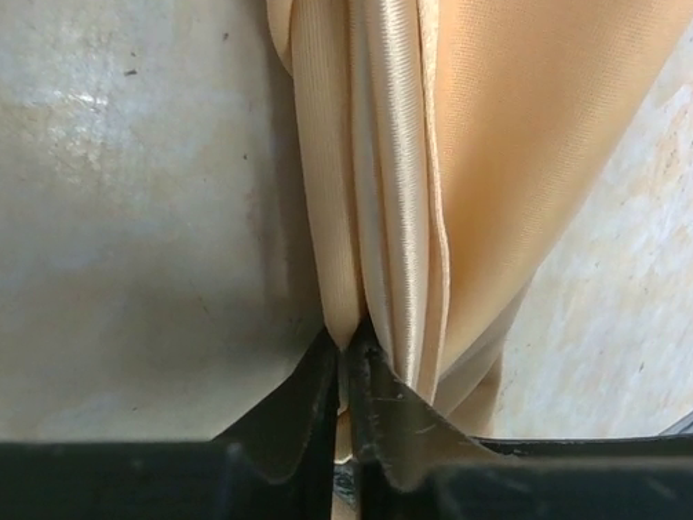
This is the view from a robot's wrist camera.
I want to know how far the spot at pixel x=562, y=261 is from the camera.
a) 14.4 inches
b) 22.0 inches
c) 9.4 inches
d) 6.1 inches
c
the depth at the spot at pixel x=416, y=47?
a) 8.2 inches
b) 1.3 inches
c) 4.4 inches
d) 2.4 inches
c
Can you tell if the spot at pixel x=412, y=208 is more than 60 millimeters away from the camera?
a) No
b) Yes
b
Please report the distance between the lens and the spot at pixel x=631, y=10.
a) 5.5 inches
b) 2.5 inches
a
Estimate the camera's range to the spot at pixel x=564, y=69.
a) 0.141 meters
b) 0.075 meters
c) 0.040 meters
a
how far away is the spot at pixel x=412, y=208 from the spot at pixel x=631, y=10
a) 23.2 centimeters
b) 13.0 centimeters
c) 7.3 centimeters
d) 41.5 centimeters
c
